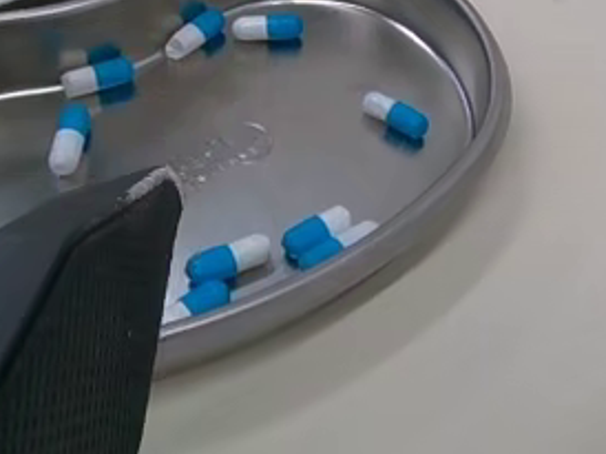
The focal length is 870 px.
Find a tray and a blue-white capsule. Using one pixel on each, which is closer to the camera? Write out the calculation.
Tray: at (264, 133), depth: about 24.4 cm
Blue-white capsule: at (220, 262), depth: about 19.7 cm
Comparison: 19.7 < 24.4
Answer: blue-white capsule
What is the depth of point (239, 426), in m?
0.19
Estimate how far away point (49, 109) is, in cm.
23.3
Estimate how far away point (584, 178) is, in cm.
25.0
